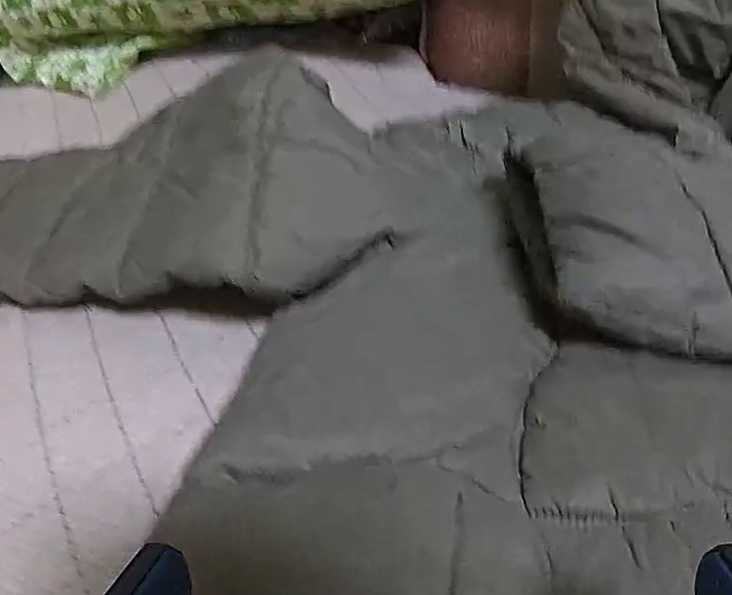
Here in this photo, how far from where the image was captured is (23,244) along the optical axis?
1.012ft

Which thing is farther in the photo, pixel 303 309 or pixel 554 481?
pixel 303 309

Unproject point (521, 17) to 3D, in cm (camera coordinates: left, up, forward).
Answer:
(-13.1, 25.7, 48.9)

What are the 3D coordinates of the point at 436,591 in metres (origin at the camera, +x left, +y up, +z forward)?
(-0.016, -0.074, 0.138)

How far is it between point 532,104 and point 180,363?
0.29m

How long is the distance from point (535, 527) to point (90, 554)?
14.9 cm

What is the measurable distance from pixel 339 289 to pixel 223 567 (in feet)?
0.41

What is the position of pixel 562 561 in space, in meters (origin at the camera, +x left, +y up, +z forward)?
(-0.052, -0.071, 0.144)

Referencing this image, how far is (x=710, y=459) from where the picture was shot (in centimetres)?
16.4

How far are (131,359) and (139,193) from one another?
0.316 feet

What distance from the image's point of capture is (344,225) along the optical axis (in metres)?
0.25

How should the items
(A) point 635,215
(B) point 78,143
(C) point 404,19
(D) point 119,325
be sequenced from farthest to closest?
(C) point 404,19, (B) point 78,143, (D) point 119,325, (A) point 635,215

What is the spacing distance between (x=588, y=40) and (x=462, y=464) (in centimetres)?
34.4

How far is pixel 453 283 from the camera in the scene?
9.23 inches

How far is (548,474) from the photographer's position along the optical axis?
0.17 m

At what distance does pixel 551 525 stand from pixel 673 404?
0.07 metres

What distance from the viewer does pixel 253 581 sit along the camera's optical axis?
13.9 cm

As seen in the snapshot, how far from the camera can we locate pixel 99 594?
0.551 feet

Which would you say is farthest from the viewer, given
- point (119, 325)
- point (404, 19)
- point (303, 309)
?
point (404, 19)

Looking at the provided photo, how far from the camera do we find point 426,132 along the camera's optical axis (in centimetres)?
36.6

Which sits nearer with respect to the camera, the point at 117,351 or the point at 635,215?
the point at 635,215

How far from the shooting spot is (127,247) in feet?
0.89

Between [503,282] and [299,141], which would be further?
[299,141]
